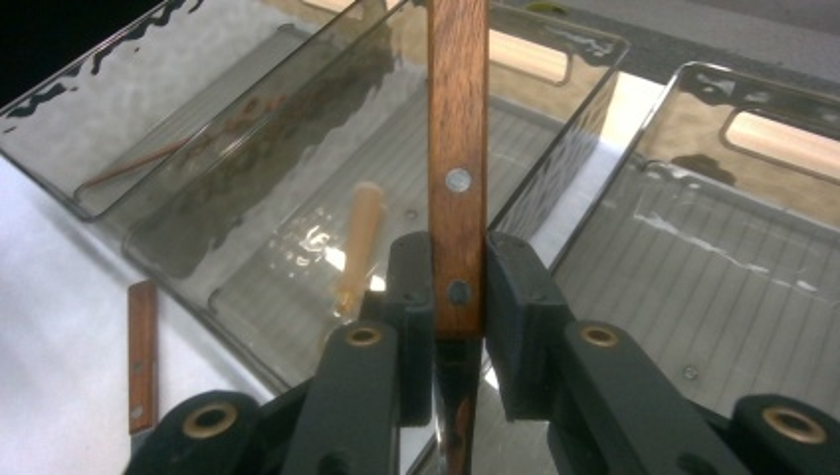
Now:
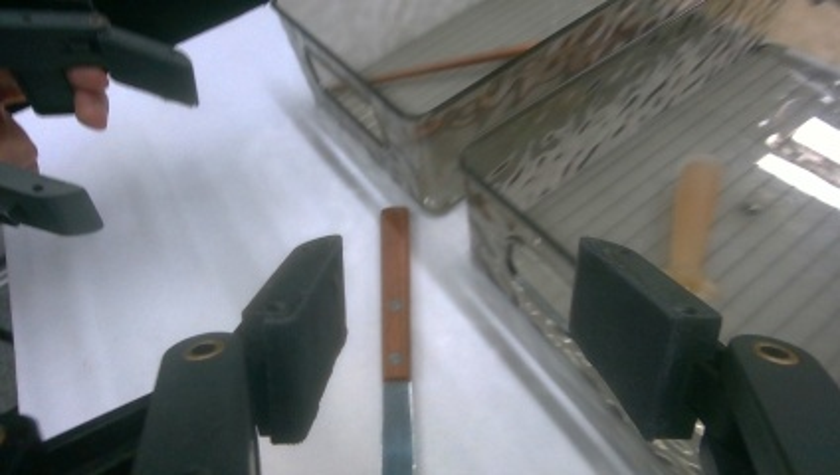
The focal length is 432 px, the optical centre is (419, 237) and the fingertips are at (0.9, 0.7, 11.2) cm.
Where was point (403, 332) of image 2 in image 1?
[145, 388]
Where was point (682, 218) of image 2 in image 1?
[352, 235]
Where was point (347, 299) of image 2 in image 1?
[107, 375]
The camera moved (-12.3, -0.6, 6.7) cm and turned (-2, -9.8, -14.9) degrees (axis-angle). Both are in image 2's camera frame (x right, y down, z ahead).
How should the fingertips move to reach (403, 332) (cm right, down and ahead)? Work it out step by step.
Match in image 1: (145, 388)
Lens distortion: small
With the camera's turn undone = (145, 388) rotated by (2, 9.8, 14.9) degrees = (217, 300)
Parallax in x = 217 - 403 = -186 px
Pixels from centre = 217 - 419 = -202 px
Depth = (focal length * move right - pixels from centre * move ahead) / parallax = (432 * (-12.3) - (-202) * 6.7) / (-186) = (-5313.6 - (-1353.4)) / (-186) = -3960.2 / (-186) = 21.3 cm
Right of the camera = (x - centre x) * depth / focal length = (403 - 419) * 21.3 / 432 = -0.8 cm
Down from the camera = (y - centre y) * depth / focal length = (332 - 237) * 21.3 / 432 = 4.7 cm
Offset = (right, down, depth) - fingertips = (-0.8, 4.7, 21.3) - (0.9, 0.7, 11.2) = (-1.7, 4.0, 10.1) cm
Between the fingers? no
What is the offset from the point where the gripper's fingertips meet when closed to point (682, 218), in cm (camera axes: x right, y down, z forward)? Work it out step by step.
Match in image 1: (352, 235)
Lens distortion: small
With the camera's turn undone = (352, 235) rotated by (2, 9.8, 14.9) degrees = (430, 213)
Parallax in x = 430 - 682 = -252 px
Pixels from centre = 430 - 419 = 11 px
Depth = (focal length * move right - pixels from centre * move ahead) / parallax = (432 * (-12.3) - 11 * 6.7) / (-252) = (-5313.6 - 73.7) / (-252) = -5387.3 / (-252) = 21.4 cm
Right of the camera = (x - centre x) * depth / focal length = (682 - 419) * 21.4 / 432 = 13.0 cm
Down from the camera = (y - centre y) * depth / focal length = (218 - 237) * 21.4 / 432 = -0.9 cm
Offset = (right, down, depth) - fingertips = (13.0, -0.9, 21.4) - (0.9, 0.7, 11.2) = (12.1, -1.6, 10.2) cm
Between the fingers? no
